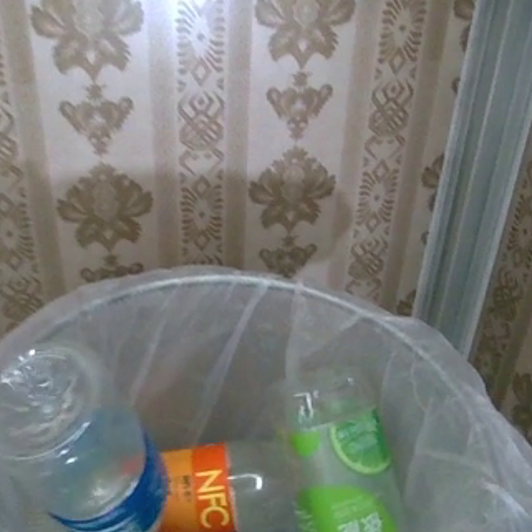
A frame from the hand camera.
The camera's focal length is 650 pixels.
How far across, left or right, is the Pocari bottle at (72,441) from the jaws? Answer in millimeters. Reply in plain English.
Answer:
Measured left/right from the fingertips, the Pocari bottle at (72,441) sits 78 mm to the left.
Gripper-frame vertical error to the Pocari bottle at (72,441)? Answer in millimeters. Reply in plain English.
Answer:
In the gripper's own frame, the vertical correction needed to align with the Pocari bottle at (72,441) is 175 mm down.
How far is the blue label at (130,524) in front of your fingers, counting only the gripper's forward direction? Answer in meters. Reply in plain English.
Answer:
Looking down the gripper's axis, the fingertips are behind the blue label at (130,524) by 0.170 m.
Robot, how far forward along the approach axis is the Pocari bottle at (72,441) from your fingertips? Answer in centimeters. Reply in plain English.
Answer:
For the fingertips to be even with the Pocari bottle at (72,441), the arm must advance 18.0 cm.
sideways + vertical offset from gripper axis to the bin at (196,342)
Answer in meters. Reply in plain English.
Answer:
To line the gripper up with the bin at (196,342) in its own frame, it should move 0.018 m to the left and 0.191 m down.
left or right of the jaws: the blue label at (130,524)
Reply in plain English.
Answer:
Measured against the claw, the blue label at (130,524) lies left.
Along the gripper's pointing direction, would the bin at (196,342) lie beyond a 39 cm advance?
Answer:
No.
